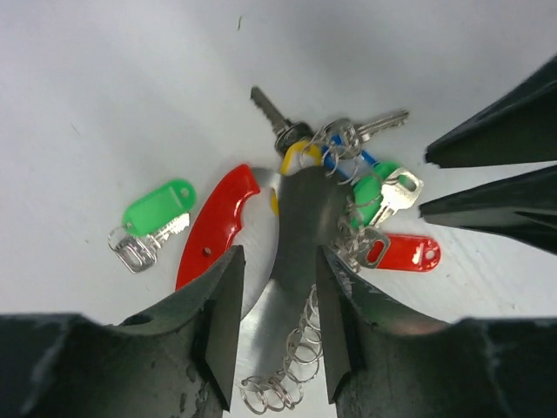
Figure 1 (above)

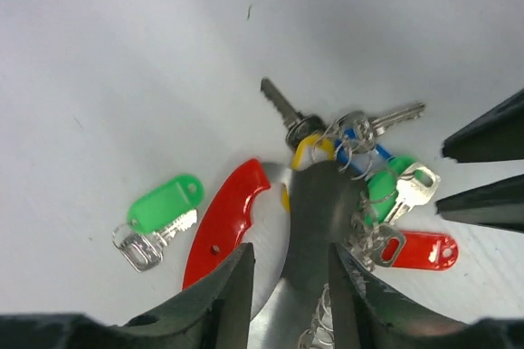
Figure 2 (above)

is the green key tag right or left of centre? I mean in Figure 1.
left
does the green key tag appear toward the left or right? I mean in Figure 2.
left
